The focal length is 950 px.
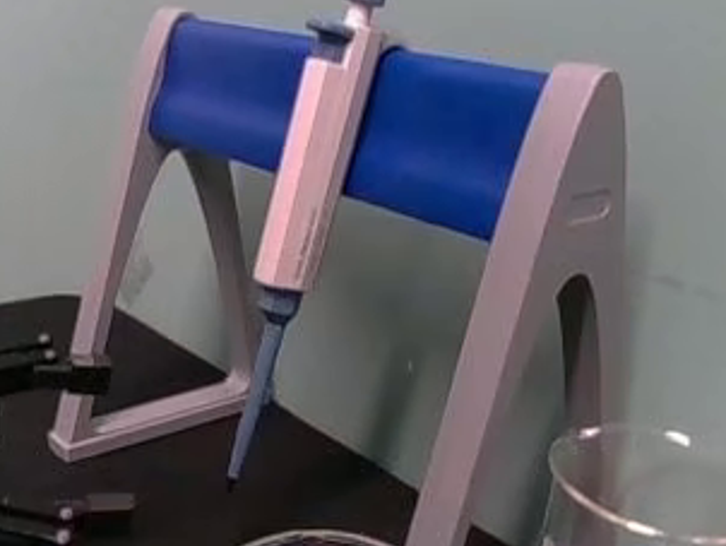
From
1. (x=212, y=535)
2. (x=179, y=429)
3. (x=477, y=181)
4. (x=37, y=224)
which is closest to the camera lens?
(x=477, y=181)

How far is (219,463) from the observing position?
0.591 meters

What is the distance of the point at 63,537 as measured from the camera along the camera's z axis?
0.329 metres

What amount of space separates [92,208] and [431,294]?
0.412 meters

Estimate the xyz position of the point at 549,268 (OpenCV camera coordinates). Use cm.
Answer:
(7.0, -0.1, 36.9)

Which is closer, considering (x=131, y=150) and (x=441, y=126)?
(x=441, y=126)

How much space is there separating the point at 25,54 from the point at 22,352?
58.3cm

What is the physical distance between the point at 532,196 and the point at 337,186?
0.099 metres

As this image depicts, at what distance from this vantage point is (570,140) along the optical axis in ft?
1.166

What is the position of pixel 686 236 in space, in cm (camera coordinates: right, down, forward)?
(14.4, -1.5, 43.9)

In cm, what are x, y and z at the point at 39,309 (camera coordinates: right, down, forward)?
(-28.4, 3.2, 81.1)

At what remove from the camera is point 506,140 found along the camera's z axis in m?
0.383

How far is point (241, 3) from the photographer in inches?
25.31

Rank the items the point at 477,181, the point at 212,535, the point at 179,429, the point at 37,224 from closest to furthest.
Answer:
1. the point at 477,181
2. the point at 212,535
3. the point at 179,429
4. the point at 37,224

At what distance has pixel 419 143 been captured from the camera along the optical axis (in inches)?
16.26

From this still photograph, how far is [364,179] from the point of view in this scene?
0.430 metres

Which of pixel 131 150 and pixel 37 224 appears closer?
pixel 131 150

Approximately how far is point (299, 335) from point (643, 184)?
0.918 feet

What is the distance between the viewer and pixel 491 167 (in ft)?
1.271

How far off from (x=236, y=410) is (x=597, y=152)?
1.210 feet

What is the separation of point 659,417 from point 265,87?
251 mm

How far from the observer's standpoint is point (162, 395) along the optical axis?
2.229ft
